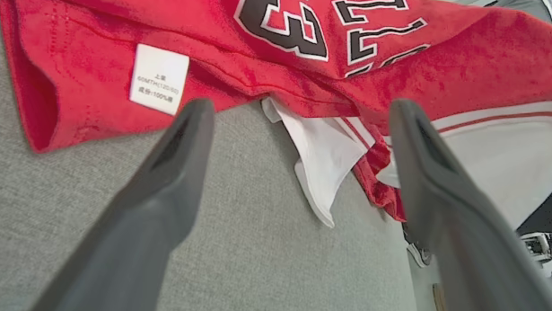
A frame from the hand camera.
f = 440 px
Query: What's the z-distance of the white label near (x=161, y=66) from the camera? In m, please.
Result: 0.205 m
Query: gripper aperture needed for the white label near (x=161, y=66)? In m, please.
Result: 0.024 m
